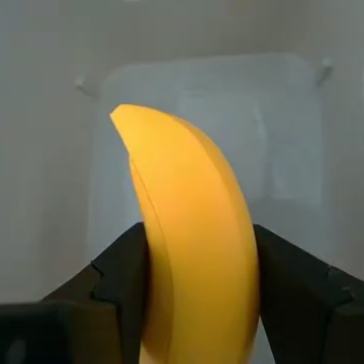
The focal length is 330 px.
**Question:** Lateral offset, tool tip to the translucent grey tupperware at column 30, row 152? Reply in plain English.
**Answer:** To be in line with the translucent grey tupperware at column 30, row 152, the fingertips should slide 7.2 centimetres left.

**Question:** how much left or right till im lined up with the curved yellow banana at column 187, row 211
Reply in plain English.
**Answer:** Measured left/right from the fingertips, the curved yellow banana at column 187, row 211 sits 0.7 centimetres left.

**Question:** camera image wise should i go up or down to be aiming at the translucent grey tupperware at column 30, row 152
Reply in plain English.
**Answer:** Judging by the wrist camera, the tool tip reaches alignment with the translucent grey tupperware at column 30, row 152 by moving up.

**Question:** Per the end effector's camera, does it need to go up or down to point at the curved yellow banana at column 187, row 211? Reply in plain English.
**Answer:** To line up on the curved yellow banana at column 187, row 211, the camera view shows the gripper should go up.

